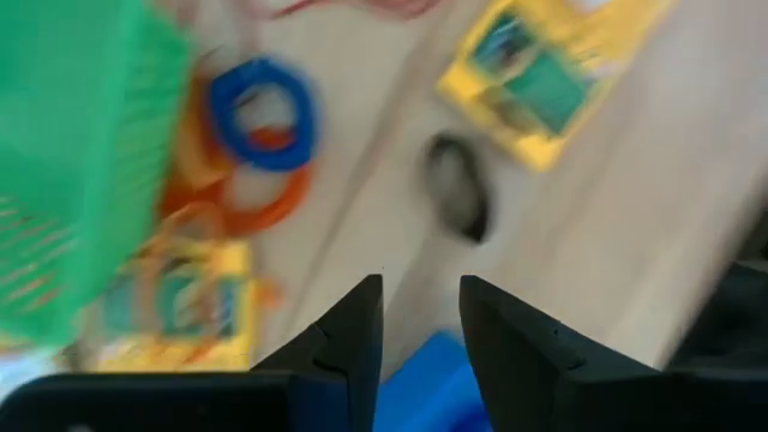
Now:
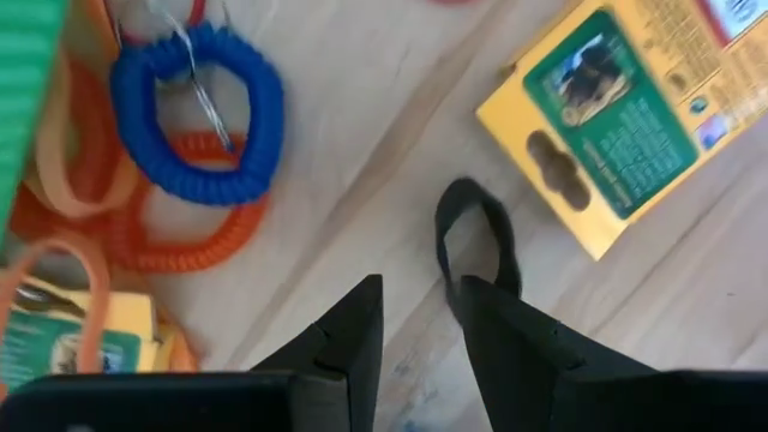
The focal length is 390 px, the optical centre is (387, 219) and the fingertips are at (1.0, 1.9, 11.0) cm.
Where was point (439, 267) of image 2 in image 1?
[433, 200]
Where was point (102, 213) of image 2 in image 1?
[214, 182]
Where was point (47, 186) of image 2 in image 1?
[185, 167]
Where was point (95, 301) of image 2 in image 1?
[209, 257]
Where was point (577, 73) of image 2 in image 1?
[501, 47]
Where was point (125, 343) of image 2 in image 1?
[228, 288]
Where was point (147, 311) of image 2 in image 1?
[240, 263]
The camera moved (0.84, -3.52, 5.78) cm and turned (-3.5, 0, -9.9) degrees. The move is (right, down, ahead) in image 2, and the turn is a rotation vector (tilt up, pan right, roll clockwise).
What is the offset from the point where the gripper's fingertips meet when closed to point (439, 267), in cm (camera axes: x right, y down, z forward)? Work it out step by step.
Same point in image 1: (433, 200)
Lens distortion: small
Corrected for the turn = (433, 200) rotated by (3.5, 0, 9.9) degrees = (438, 184)
Shift in y = 184 - 267 = -83 px
Pixels from centre = 184 - 219 = -35 px
Depth = (focal length * move down - pixels from centre * move ahead) / shift = (390 * (-3.52) - (-35) * 5.78) / (-83) = (-1372.8 - (-202.3)) / (-83) = -1170.5 / (-83) = 14.1 cm
Right of the camera = (x - centre x) * depth / focal length = (439 - 387) * 14.1 / 390 = 1.9 cm
Down from the camera = (y - centre y) * depth / focal length = (267 - 219) * 14.1 / 390 = 1.7 cm
Offset = (right, down, depth) - fingertips = (1.9, 1.7, 14.1) - (1.0, 1.9, 11.0) = (0.9, -0.2, 3.1) cm
Between the fingers? no
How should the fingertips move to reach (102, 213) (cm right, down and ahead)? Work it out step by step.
Same point in image 1: (214, 182)
Lens distortion: small
Corrected for the turn = (214, 182) rotated by (3.5, 0, 9.9) degrees = (223, 128)
Shift in x = 223 - 102 = 121 px
Pixels from centre = 223 - 387 = -164 px
Depth = (focal length * move right - pixels from centre * move ahead) / shift = (390 * 0.84 - (-164) * 5.78) / 121 = (327.6 - (-947.92)) / 121 = 1275.52 / 121 = 10.5 cm
Right of the camera = (x - centre x) * depth / focal length = (102 - 387) * 10.5 / 390 = -7.7 cm
Down from the camera = (y - centre y) * depth / focal length = (213 - 219) * 10.5 / 390 = -0.2 cm
Offset = (right, down, depth) - fingertips = (-7.7, -0.2, 10.5) - (1.0, 1.9, 11.0) = (-8.7, -2.1, -0.5) cm
Between the fingers? no
